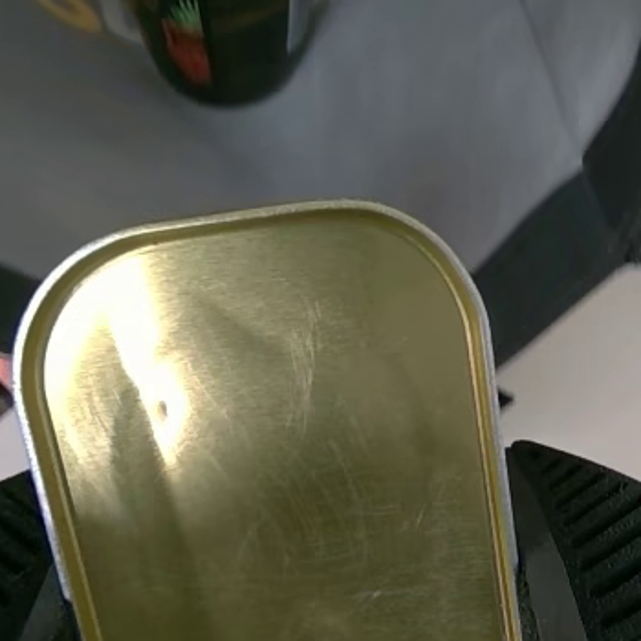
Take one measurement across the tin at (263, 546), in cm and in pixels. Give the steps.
Physical size ≈ 5.4 cm
Endpoints: (59, 571), (508, 517)
Size in pixels = √((508 - 59)² + (571 - 517)²) = 452 px
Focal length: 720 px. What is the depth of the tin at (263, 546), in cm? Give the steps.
Distance from the camera = focal length × physical size / size in pixels = 720 × 5.4 / 452 = 8.6 cm
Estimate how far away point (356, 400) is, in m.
0.09
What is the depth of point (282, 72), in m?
0.28
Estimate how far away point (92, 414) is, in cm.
8.3
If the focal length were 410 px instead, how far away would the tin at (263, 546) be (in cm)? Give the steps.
Distance from the camera = focal length × physical size / size in pixels = 410 × 5.4 / 452 = 4.9 cm
